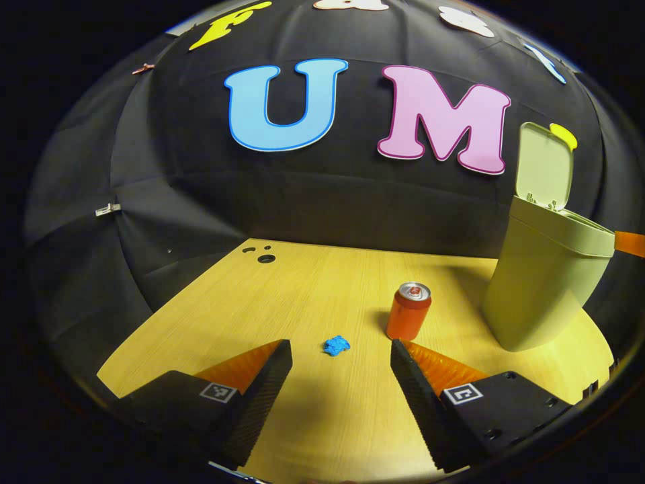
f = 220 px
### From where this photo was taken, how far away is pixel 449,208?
~51.5 cm

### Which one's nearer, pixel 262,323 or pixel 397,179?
pixel 262,323

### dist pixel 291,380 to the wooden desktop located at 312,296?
~22.6 cm

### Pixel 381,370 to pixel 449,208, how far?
~48.9 cm

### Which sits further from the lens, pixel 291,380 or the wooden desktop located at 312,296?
the wooden desktop located at 312,296

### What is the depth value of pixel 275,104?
~43.3 cm

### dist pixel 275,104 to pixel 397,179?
~38.6 cm

